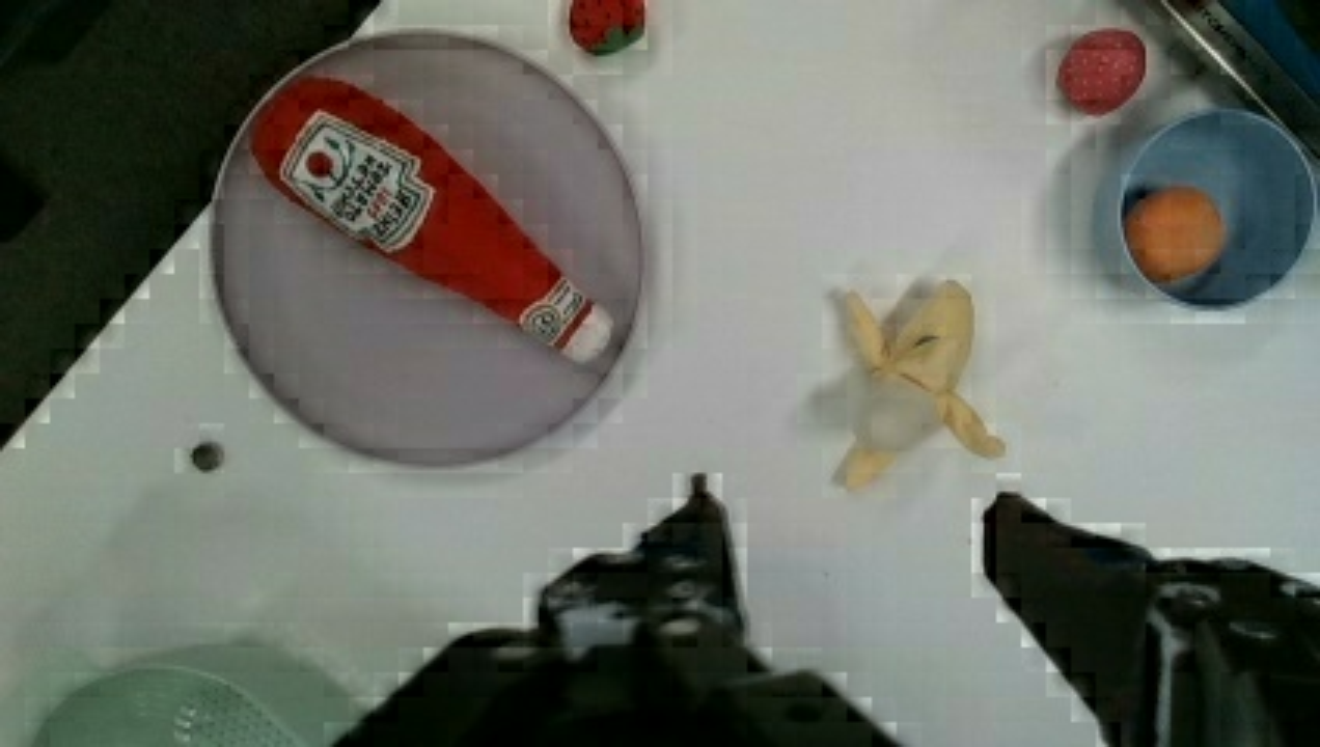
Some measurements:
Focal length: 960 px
Query: I'm about to grab the red ketchup bottle. How wide is it? Tell me briefly.
Result: Somewhere near 5.7 cm.
Query: Could you estimate how far the red ketchup bottle is from the camera? Tell me briefly.
Result: Somewhere near 48.3 cm.
Query: The red ketchup bottle: how long? Tell me briefly.
Result: That's around 21.0 cm.
Query: Give me the depth of the round plate. Tell me briefly.
Result: Somewhere near 55.8 cm.
